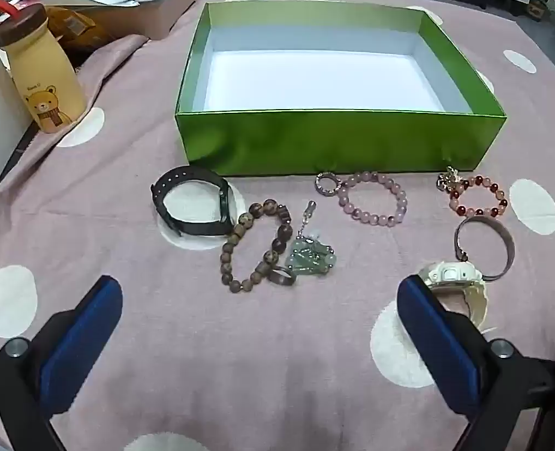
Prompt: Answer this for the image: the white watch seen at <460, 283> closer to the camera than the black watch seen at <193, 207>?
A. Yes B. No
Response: A

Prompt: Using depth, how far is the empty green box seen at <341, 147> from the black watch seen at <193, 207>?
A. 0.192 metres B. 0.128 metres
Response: B

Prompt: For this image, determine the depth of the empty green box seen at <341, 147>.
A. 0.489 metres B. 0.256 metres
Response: B

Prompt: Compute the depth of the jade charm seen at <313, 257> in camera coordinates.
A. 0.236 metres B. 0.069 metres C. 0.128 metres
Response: A

